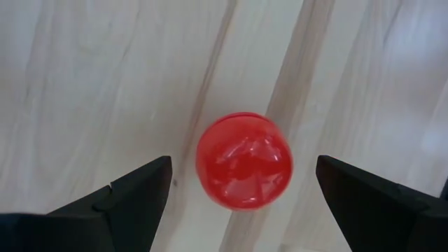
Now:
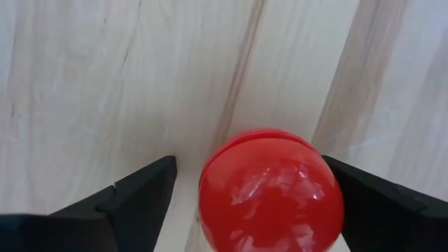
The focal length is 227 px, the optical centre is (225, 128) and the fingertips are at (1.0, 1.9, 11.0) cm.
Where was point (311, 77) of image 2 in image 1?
[260, 80]
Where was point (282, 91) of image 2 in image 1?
[239, 90]
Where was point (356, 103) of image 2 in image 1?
[293, 99]
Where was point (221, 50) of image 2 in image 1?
[197, 54]
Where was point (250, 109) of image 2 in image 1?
[216, 104]
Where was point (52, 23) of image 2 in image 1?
[67, 24]
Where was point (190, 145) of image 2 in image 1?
[169, 134]
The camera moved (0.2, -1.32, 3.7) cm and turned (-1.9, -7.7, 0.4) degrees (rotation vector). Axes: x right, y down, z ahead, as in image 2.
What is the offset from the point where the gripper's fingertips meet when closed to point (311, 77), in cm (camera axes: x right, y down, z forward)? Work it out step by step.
Match in image 1: (260, 80)
Lens distortion: small
Without the rotation = (260, 80) rotated by (1.9, 7.7, -0.4) degrees = (292, 70)
Shift in x = 292 - 311 = -19 px
Pixels from centre = 292 - 225 = 67 px
Depth = (focal length · move right - pixels from centre · move ahead) / shift = (227 · 0.2 - 67 · 3.7) / (-19) = (45.4 - 247.9) / (-19) = -202.5 / (-19) = 10.7 cm
Right of the camera = (x - centre x) · depth / focal length = (311 - 225) · 10.7 / 227 = 4.1 cm
Down from the camera = (y - centre y) · depth / focal length = (77 - 128) · 10.7 / 227 = -2.4 cm
Offset = (right, down, depth) - fingertips = (4.1, -2.4, 10.7) - (1.0, 1.9, 11.0) = (3.1, -4.3, -0.3) cm
Between the fingers? no
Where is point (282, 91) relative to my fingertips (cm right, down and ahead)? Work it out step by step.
Match in image 1: (239, 90)
Lens distortion: small, but the point shifts too little to triangulate reliably
Estimated depth ≈ 11.0 cm
Right of the camera = (x - centre x) · depth / focal length = (282 - 225) · 11.0 / 227 = 2.8 cm
Down from the camera = (y - centre y) · depth / focal length = (91 - 128) · 11.0 / 227 = -1.8 cm
Offset = (right, down, depth) - fingertips = (2.8, -1.8, 11.0) - (1.0, 1.9, 11.0) = (1.8, -3.7, 0.0) cm
Between the fingers? no
